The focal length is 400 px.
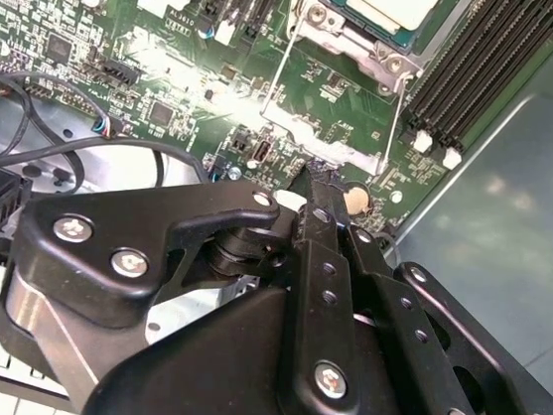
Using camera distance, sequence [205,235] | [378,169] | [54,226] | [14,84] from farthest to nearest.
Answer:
[14,84] > [378,169] > [205,235] > [54,226]

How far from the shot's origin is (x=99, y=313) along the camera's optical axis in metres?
0.067

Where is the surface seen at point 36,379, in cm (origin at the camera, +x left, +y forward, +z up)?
(13.6, 22.4, -9.7)

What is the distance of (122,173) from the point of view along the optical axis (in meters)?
0.258

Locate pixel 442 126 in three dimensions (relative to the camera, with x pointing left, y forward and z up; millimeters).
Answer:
(-91, 213, 44)

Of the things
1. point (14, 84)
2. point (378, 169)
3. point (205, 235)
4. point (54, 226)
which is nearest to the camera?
point (54, 226)

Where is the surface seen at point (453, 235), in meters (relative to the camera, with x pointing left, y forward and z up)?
(-0.095, 0.208, -0.015)

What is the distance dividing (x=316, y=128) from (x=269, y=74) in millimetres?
39

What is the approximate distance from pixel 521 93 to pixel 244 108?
0.487ft

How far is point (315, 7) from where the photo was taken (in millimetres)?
182

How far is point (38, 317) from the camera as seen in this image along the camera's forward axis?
70 mm

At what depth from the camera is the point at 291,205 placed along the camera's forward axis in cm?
13.5

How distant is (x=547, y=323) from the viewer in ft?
0.451

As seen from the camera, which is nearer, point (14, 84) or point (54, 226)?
point (54, 226)

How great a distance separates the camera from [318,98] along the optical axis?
21.3 cm

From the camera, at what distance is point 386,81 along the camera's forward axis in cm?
19.9

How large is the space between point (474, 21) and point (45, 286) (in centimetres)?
20.7

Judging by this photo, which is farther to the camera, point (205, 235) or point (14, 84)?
point (14, 84)

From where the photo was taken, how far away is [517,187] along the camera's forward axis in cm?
18.1

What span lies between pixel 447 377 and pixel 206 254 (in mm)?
67

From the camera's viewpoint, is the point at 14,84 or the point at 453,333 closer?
the point at 453,333

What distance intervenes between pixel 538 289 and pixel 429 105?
0.109 meters
